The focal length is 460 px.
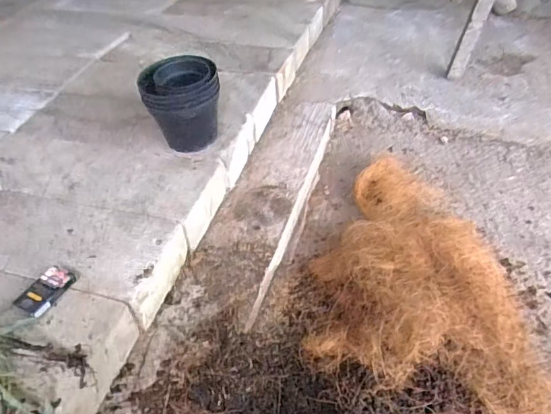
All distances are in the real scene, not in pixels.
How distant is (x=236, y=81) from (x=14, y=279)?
0.78 metres

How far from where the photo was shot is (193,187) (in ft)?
3.29

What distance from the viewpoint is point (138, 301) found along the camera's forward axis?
2.694 ft

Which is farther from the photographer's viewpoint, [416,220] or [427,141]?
[427,141]

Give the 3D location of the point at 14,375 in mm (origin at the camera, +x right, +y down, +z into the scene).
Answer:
(-395, 255, 700)

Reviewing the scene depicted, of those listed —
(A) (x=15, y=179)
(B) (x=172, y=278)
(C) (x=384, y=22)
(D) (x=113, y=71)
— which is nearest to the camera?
(B) (x=172, y=278)

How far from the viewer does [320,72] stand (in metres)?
1.52

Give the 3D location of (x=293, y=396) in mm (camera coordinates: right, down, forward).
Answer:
(29, 310, 760)

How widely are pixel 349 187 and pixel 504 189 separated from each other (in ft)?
1.26

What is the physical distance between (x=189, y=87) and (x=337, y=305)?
1.879 feet

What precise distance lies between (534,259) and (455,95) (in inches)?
23.24

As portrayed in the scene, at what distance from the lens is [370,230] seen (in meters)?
0.97

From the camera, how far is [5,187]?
1055 millimetres

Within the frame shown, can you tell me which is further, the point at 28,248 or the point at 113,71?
the point at 113,71

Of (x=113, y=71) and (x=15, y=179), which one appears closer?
(x=15, y=179)

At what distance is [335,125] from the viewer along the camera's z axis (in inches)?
54.86

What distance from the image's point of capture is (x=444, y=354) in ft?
2.72

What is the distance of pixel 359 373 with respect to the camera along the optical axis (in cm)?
82.1

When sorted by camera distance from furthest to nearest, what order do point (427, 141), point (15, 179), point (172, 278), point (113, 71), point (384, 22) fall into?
point (384, 22), point (113, 71), point (427, 141), point (15, 179), point (172, 278)

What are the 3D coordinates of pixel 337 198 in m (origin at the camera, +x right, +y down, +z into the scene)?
(0.158, -0.022, 1.185)

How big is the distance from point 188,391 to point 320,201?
590mm

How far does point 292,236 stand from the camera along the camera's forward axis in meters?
1.10

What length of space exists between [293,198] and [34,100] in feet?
2.71
